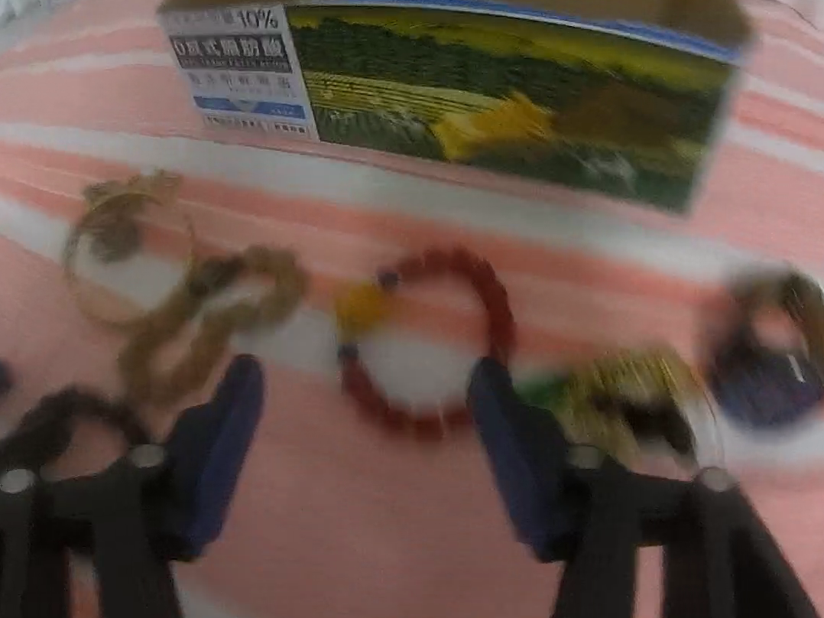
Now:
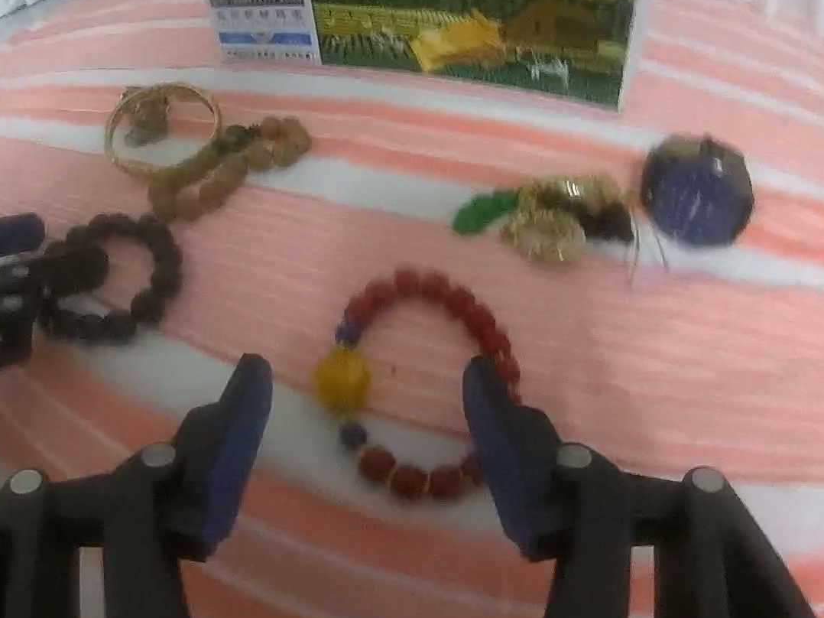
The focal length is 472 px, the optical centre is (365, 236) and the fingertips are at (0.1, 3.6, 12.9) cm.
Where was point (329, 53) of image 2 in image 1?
[328, 129]
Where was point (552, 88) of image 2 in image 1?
[610, 188]
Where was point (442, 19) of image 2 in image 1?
[474, 101]
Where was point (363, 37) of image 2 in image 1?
[370, 115]
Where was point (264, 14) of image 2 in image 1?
[244, 80]
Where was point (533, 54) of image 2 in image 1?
[590, 149]
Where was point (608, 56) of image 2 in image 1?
[684, 159]
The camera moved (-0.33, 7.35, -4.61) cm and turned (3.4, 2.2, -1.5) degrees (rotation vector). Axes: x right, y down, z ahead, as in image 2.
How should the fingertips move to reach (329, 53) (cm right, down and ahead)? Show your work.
Same point in image 1: (328, 129)
Lens distortion: too large to triangulate
Depth by eye ~ 27.6 cm
Right of the camera ~ -2.2 cm
Down from the camera ~ -11.3 cm
From the fingertips = (right, down, depth) - fingertips = (-2.2, -11.3, 27.6) - (0.1, 3.6, 12.9) = (-2.3, -14.9, 14.7) cm
Between the fingers? no
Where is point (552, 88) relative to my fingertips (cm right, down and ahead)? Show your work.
Same point in image 1: (610, 188)
Lens distortion: too large to triangulate
Depth by eye ~ 23.3 cm
Right of the camera ~ 10.2 cm
Down from the camera ~ -8.0 cm
From the fingertips = (right, down, depth) - fingertips = (10.2, -8.0, 23.3) - (0.1, 3.6, 12.9) = (10.1, -11.6, 10.4) cm
Between the fingers? no
